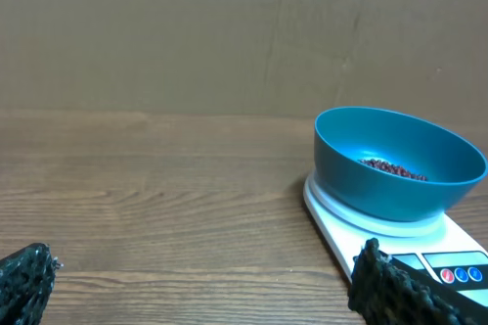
**Measure the sideways offset of the blue bowl at (367, 133) from the jaws. [millimetres] Reply in plain English.**
It's 209 millimeters right.

**How far should the end effector advance along its axis to be level with the blue bowl at (367, 133)? [millimetres] Reply in plain English.**
315 millimeters more.

**Determine the axial distance between the fingertips and the white scale at (429, 243). [millimetres] Reply in plain English.**
Still 175 millimeters.

**What lateral correction lines the TCP up with the white scale at (429, 243)? [millimetres] Reply in plain English.**
224 millimeters right, more or less.

